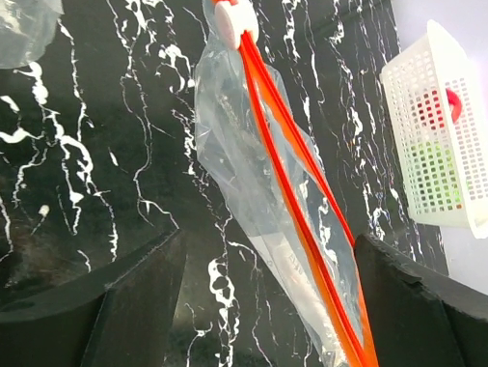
1. How far left or right of the fingertips is the white slider located at (235, 16), in mm? A rough figure will do.
12 mm to the left
2. i need the depth for the white slider located at (235, 16)
A. 129 mm
B. 80 mm
C. 50 mm
D. 208 mm
A.
